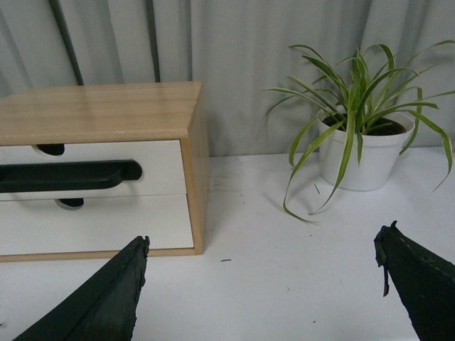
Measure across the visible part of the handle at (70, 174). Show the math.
True span ≈ 3.6 cm
Opposite edges: (70, 162), (71, 190)
Apparent span = √((71 − 70)² + (190 − 162)²) = 28 px
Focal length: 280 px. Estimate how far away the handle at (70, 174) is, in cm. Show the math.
Distance from the camera = focal length × true span ÷ apparent span = 280 × 3.6 ÷ 28 = 36.0 cm
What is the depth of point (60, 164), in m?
0.355
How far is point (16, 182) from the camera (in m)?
0.343
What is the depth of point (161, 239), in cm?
42.8
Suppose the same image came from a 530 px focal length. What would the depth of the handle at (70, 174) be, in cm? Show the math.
Distance from the camera = focal length × true span ÷ apparent span = 530 × 3.6 ÷ 28 = 68.1 cm
